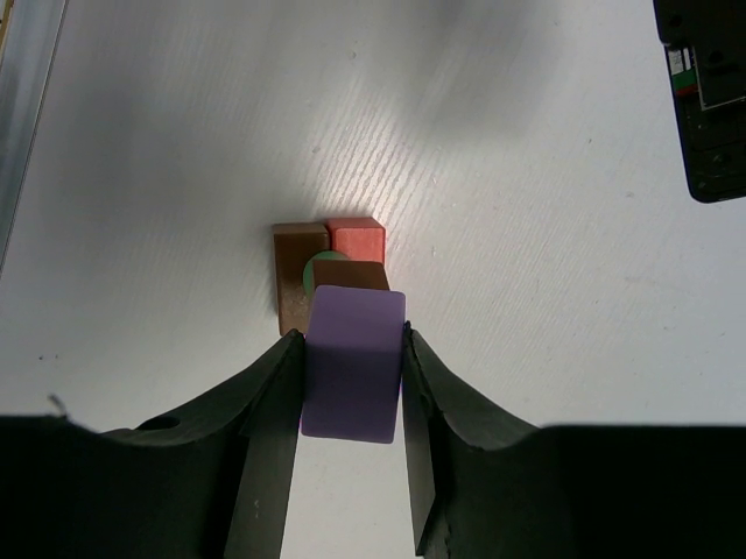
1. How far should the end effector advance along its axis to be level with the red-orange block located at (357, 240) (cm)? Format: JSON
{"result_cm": 9.7}
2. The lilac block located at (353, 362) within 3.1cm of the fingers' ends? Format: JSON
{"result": true}
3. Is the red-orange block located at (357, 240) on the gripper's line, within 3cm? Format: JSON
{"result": false}
